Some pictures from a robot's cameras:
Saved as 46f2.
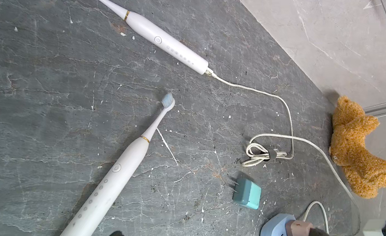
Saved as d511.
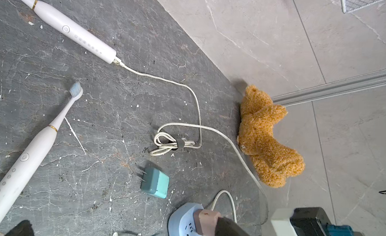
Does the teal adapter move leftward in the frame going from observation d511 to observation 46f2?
No

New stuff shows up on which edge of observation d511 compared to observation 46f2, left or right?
Right

